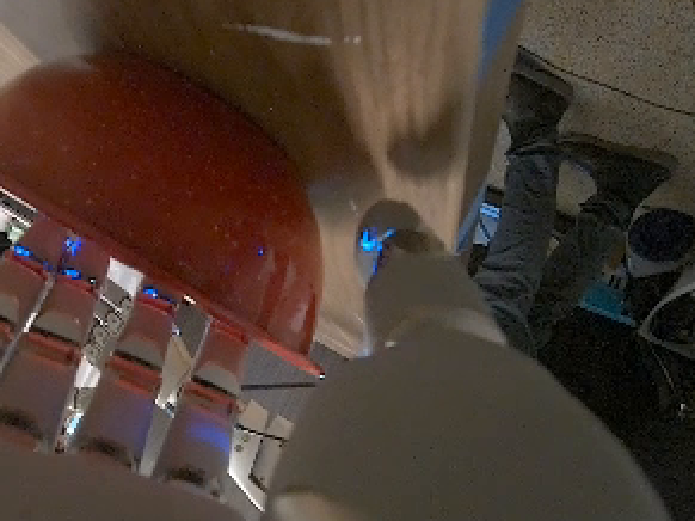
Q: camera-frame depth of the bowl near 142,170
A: 12.0 cm
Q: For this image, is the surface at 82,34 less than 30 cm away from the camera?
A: Yep
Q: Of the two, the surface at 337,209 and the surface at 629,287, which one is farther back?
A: The surface at 629,287
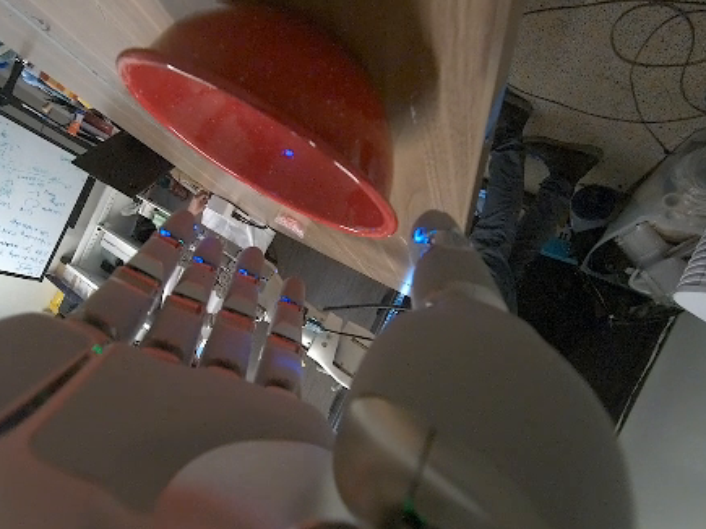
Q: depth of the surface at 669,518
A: 167.8 cm
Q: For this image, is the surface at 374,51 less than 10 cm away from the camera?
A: Nope
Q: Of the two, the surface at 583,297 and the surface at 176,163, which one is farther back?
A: The surface at 583,297
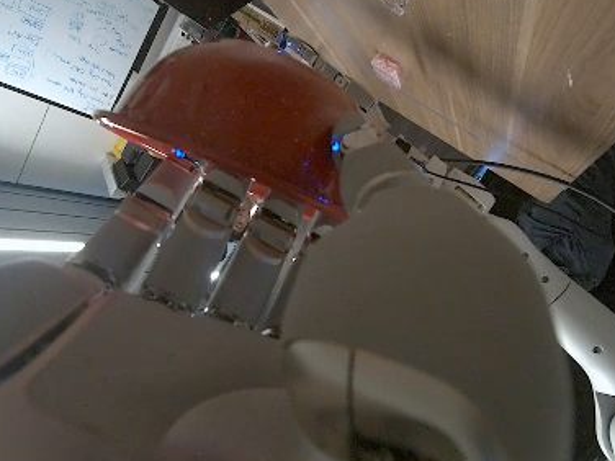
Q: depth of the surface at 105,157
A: 263.3 cm
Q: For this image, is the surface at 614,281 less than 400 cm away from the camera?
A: Yep
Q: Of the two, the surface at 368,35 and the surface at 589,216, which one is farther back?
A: The surface at 589,216
